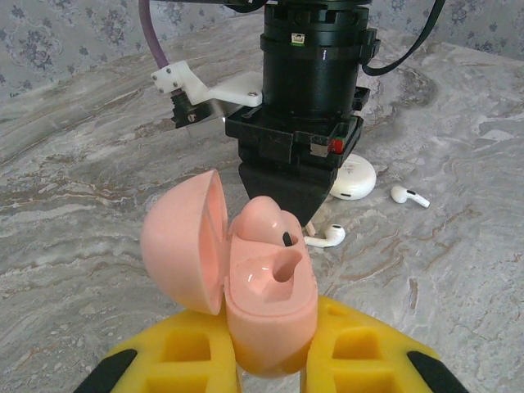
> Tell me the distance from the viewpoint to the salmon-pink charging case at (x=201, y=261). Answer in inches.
Seen from the camera, the salmon-pink charging case at (x=201, y=261) lies at a depth of 2.4 in.
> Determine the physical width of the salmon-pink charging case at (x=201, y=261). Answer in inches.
Side to side, the width of the salmon-pink charging case at (x=201, y=261) is about 1.8 in.
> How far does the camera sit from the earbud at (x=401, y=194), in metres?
The distance from the camera to the earbud at (x=401, y=194) is 0.277 m.
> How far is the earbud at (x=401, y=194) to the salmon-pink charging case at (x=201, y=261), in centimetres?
The distance from the earbud at (x=401, y=194) to the salmon-pink charging case at (x=201, y=261) is 25.2 cm.
